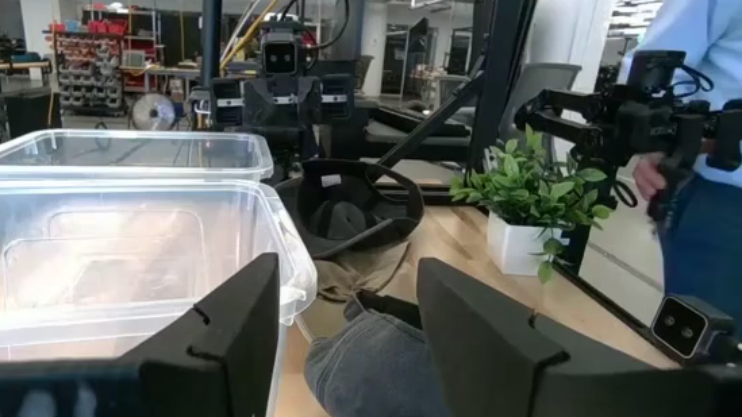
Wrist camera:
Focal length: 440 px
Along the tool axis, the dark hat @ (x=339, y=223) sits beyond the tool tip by 35.4 cm.
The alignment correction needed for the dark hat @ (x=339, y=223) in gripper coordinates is 1.7 cm right and 13.7 cm down.
